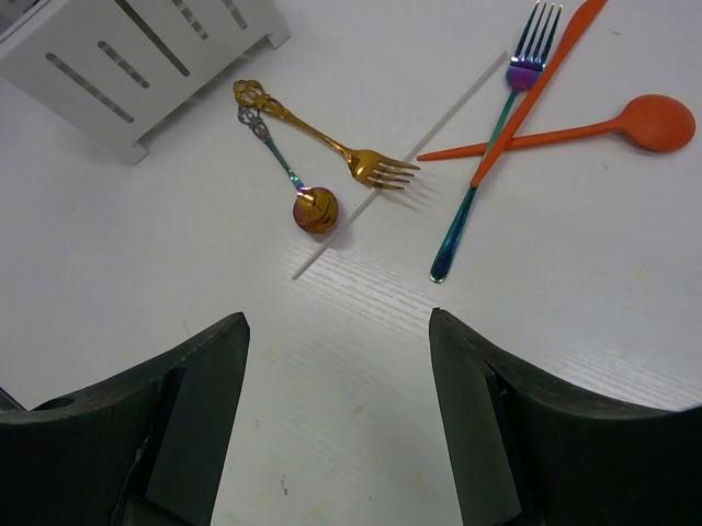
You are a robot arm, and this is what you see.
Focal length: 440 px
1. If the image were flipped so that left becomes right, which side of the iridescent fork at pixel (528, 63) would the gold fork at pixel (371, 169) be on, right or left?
Right.
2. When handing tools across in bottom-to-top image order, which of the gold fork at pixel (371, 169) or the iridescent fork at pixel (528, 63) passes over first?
The gold fork.
